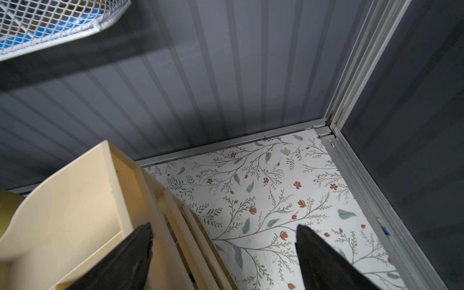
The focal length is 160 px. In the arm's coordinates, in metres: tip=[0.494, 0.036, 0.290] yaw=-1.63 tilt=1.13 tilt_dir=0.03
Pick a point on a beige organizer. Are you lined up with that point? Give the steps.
Beige organizer: at (44, 234)
Where the gripper would land, going straight down: (250, 265)
Gap right in the image ≈ -0.197 m
Gap up in the image ≈ 0.012 m
Image right, in the arm's axes = (cos(yaw), sin(yaw)) = (cos(-1.63), sin(-1.63)) = (-0.059, -0.998)
Image up, in the arm's axes = (-sin(yaw), cos(yaw)) = (0.998, -0.059)
Move = gap right × image right + gap up × image up = -0.197 × (-0.059, -0.998) + 0.012 × (0.998, -0.059) = (0.024, 0.196) m
Target = tip + move = (0.494, 0.036) + (0.024, 0.196) = (0.518, 0.232) m
Length of the move = √(0.024² + 0.196²) = 0.197 m
Lined up (within 0.02 m)? 0.197 ≥ 0.02, so no
